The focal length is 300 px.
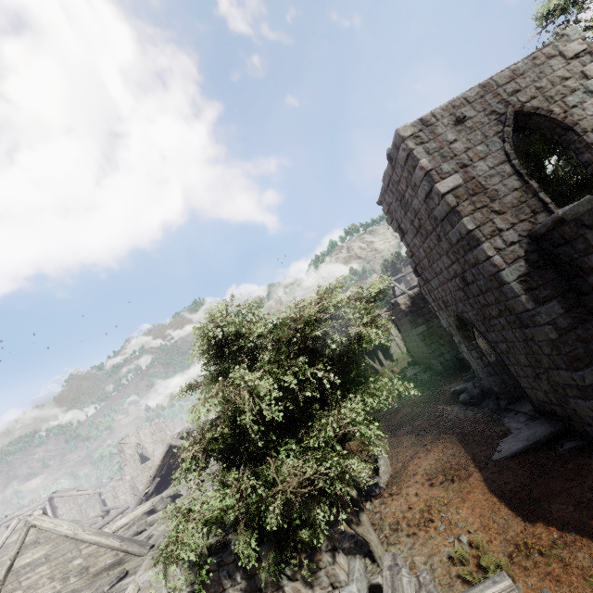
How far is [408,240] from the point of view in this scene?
12141mm

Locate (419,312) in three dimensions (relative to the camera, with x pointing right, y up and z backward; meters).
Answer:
(7.51, -0.99, -18.14)

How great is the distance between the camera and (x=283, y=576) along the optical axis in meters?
6.25

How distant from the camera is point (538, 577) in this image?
576 centimetres

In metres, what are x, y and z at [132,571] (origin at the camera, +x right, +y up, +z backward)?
(-5.93, -9.90, -10.69)

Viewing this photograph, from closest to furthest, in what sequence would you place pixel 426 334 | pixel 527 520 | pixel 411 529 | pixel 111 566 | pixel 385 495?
pixel 527 520 → pixel 411 529 → pixel 385 495 → pixel 111 566 → pixel 426 334

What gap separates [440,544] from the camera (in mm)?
7242

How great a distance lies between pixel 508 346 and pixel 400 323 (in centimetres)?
1124

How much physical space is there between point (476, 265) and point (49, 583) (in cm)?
1917

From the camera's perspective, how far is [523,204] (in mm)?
7969

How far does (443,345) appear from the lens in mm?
17625

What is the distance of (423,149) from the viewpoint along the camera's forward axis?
28.3 feet

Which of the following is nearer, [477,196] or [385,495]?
[477,196]

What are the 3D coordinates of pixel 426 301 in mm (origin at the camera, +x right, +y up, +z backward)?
(7992, -313, -18203)

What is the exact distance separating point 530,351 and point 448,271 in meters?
3.38

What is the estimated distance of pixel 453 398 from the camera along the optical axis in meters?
14.5

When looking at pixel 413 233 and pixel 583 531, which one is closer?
pixel 583 531

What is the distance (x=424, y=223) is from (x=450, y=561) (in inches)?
363

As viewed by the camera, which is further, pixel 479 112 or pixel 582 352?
pixel 479 112

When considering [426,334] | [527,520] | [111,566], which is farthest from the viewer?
[426,334]

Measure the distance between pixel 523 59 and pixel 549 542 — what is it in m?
12.4

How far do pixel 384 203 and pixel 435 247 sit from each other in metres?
3.09

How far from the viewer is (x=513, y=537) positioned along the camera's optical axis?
6.61m
